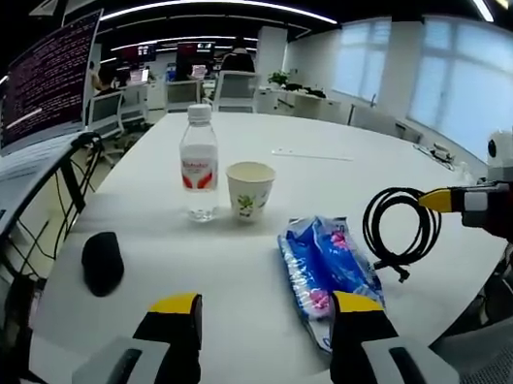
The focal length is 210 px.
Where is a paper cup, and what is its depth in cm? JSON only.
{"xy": [251, 190], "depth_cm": 28.9}
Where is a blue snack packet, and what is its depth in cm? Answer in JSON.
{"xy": [326, 272], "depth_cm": 23.0}
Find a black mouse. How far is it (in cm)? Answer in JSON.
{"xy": [102, 263], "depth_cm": 19.7}
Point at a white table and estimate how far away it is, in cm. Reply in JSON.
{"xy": [270, 324], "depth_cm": 19.8}
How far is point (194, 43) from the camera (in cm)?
233.4
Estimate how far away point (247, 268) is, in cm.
25.9
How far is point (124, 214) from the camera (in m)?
0.301
